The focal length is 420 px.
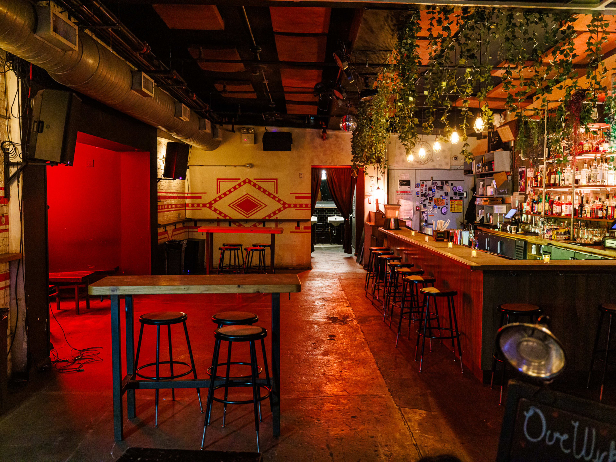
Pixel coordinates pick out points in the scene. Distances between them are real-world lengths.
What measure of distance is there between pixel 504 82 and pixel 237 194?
23.3 ft

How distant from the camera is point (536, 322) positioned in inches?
147

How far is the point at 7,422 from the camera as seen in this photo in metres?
2.99

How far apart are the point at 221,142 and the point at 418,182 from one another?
4860 millimetres

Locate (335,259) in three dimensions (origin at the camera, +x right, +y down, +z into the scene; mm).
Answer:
(713, 747, 11078)

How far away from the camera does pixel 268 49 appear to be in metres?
6.06

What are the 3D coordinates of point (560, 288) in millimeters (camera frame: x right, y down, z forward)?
(2176, 494, 3641)

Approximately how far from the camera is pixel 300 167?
9859 millimetres

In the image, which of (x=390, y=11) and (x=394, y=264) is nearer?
(x=390, y=11)

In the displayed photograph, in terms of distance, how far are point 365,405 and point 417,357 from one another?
1.25 meters

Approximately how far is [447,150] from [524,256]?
4195 millimetres

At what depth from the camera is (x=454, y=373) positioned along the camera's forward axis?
3.88m

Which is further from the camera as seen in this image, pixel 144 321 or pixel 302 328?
pixel 302 328

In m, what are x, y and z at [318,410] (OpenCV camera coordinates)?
(0.08, 1.35, 3.19)

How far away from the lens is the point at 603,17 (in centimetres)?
393

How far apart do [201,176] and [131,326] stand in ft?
23.6

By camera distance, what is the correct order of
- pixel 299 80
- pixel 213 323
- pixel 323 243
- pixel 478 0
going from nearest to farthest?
1. pixel 478 0
2. pixel 213 323
3. pixel 299 80
4. pixel 323 243

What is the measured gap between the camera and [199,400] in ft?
10.5

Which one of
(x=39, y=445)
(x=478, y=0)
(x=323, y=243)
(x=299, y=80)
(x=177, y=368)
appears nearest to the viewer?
(x=39, y=445)

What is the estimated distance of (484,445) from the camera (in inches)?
106

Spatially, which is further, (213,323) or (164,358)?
(213,323)

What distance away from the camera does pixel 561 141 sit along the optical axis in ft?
20.7

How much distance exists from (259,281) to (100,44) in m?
2.95
